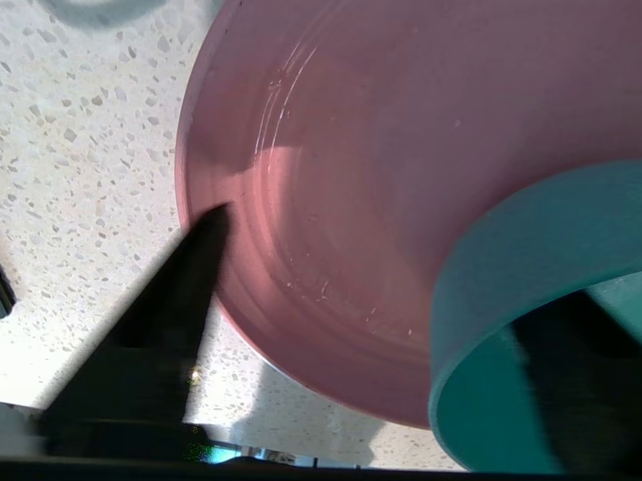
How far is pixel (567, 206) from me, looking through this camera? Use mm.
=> Maybe 110 mm.
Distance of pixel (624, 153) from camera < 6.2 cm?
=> No.
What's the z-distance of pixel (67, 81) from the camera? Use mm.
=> Maybe 134 mm.
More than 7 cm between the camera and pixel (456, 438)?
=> Yes.
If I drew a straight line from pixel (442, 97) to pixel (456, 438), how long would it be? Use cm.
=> ~10.1 cm
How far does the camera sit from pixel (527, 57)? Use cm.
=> Estimated at 11.3 cm.
